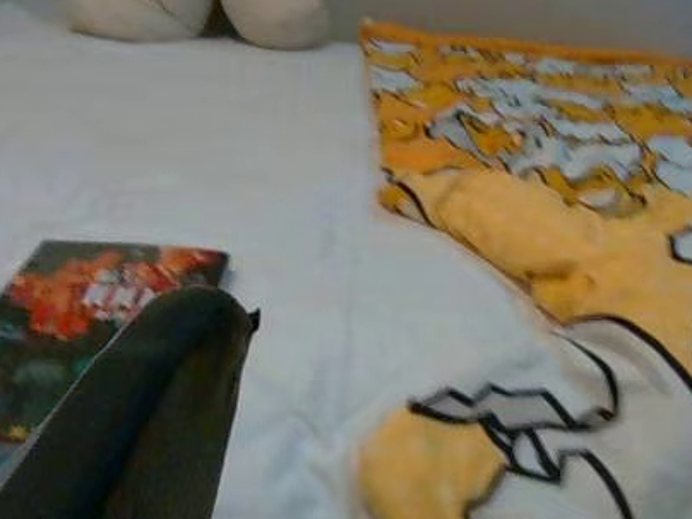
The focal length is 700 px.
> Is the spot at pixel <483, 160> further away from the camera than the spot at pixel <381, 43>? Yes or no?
no
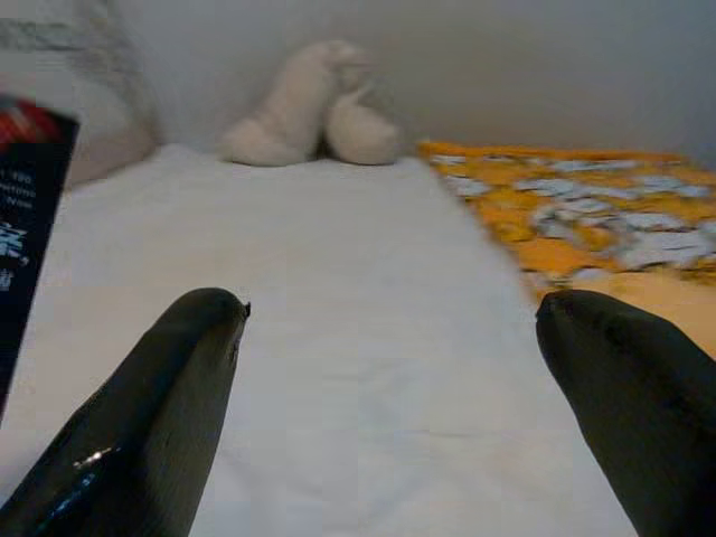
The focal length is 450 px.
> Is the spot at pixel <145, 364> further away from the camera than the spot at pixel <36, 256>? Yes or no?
no
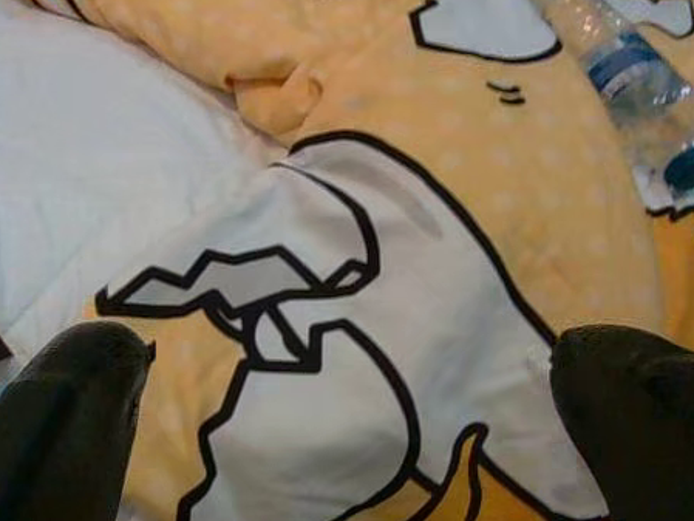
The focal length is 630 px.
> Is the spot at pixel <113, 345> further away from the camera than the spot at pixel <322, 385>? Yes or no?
no
